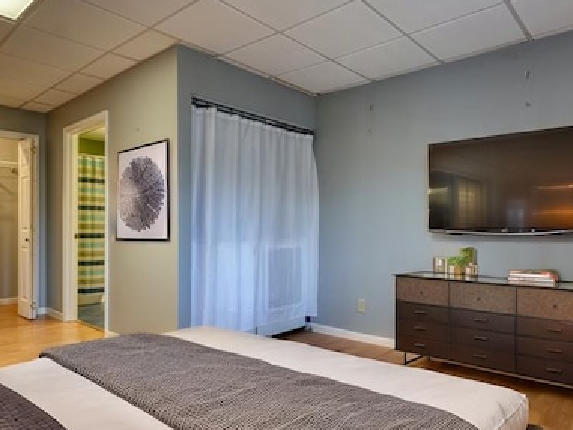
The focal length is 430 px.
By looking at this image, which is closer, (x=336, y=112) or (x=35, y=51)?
(x=35, y=51)

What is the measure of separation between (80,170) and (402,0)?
4.16 m

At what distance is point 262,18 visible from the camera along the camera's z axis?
2.95m

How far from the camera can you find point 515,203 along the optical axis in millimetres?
3298

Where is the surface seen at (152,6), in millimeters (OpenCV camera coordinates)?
(-867, -1336, 2763)

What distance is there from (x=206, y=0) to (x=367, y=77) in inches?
73.3

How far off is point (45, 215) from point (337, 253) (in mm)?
3576

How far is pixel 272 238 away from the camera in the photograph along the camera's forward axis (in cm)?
416

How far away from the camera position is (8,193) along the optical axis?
600 centimetres

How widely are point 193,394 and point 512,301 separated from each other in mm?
2451

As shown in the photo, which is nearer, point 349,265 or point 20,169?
point 349,265

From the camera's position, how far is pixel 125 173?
388 cm

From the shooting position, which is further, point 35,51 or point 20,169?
point 20,169

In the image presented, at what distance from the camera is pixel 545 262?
3263mm

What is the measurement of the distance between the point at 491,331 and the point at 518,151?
1.35 m

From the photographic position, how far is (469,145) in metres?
3.54

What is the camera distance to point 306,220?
4.52 m

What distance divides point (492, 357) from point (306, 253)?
200cm

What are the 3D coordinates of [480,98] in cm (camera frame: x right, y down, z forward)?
(157, -94, 359)

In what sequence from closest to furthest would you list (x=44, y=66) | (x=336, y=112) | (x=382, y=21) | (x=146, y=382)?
(x=146, y=382)
(x=382, y=21)
(x=44, y=66)
(x=336, y=112)

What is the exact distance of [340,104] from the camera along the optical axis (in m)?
4.48

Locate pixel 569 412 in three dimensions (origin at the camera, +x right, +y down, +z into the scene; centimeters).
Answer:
(172, 121, 265)

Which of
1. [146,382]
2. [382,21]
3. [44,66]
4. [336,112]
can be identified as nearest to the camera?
[146,382]
